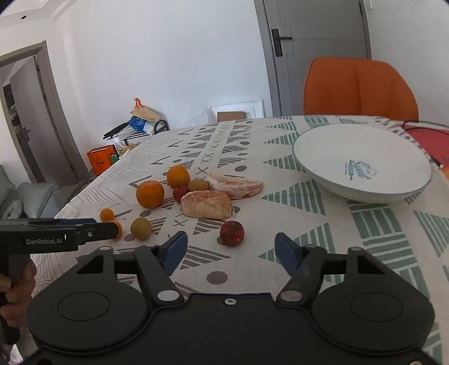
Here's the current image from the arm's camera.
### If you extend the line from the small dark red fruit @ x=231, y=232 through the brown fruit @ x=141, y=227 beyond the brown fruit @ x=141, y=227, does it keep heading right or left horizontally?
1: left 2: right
1

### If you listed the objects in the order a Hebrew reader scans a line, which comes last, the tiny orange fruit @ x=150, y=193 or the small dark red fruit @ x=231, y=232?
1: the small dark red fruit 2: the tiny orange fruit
2

